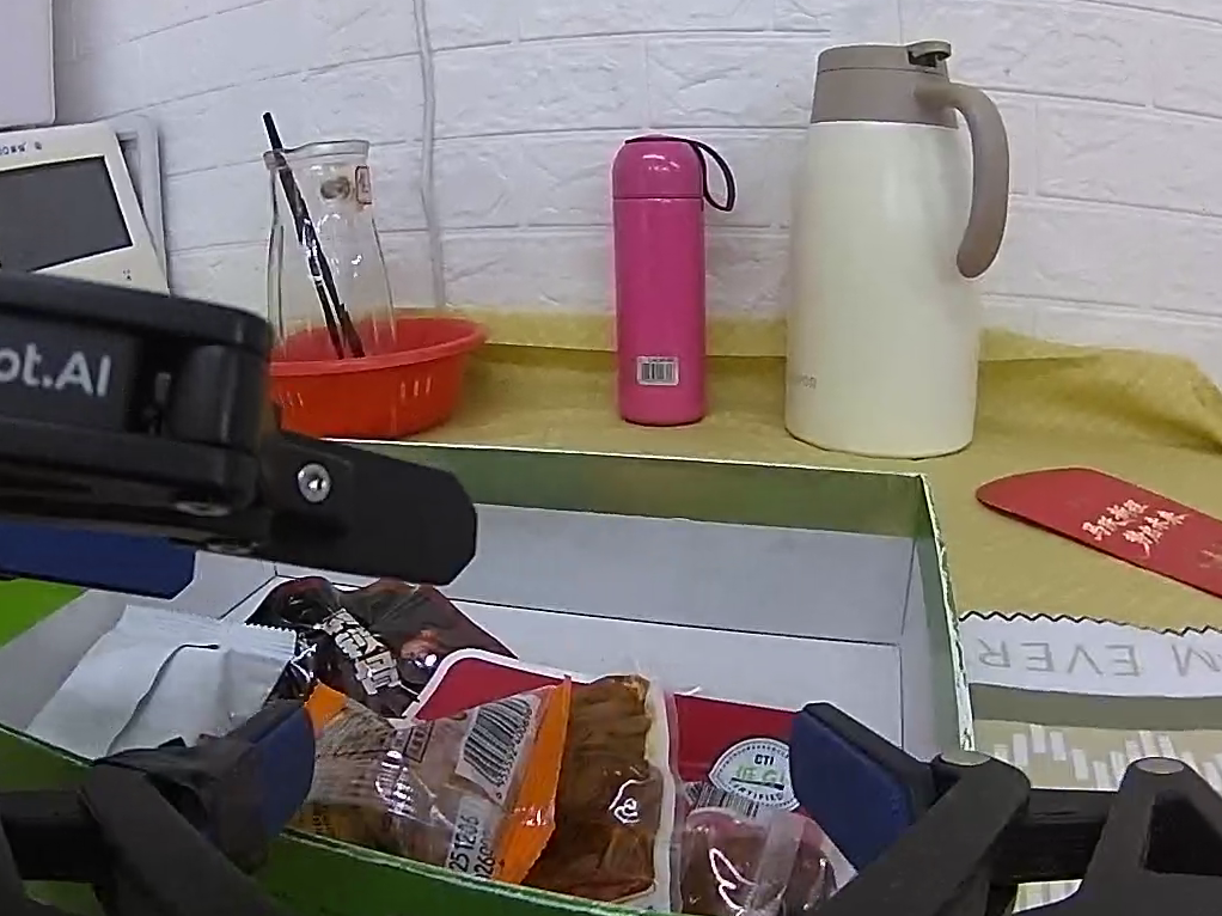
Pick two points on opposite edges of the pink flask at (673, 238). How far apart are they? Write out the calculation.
True size ≈ 19.9 cm
Edges: (673, 136), (673, 425)
Apparent size = 425 − 136 = 289 px
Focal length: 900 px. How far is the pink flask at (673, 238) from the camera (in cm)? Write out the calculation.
Distance from the camera = focal length × true size / apparent size = 900 × 19.9 / 289 = 62.0 cm
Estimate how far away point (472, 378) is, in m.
0.709
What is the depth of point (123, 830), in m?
0.072
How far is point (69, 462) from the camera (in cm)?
7.1
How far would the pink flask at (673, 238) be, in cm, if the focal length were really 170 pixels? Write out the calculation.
Distance from the camera = focal length × true size / apparent size = 170 × 19.9 / 289 = 11.7 cm
